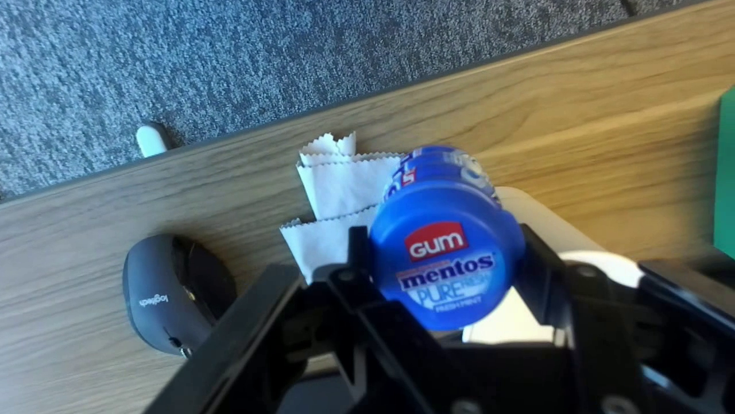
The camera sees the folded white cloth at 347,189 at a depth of 26 cm.
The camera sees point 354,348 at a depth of 10 cm.
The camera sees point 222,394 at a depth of 8 cm.
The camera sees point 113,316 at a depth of 31 cm.
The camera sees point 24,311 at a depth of 31 cm.
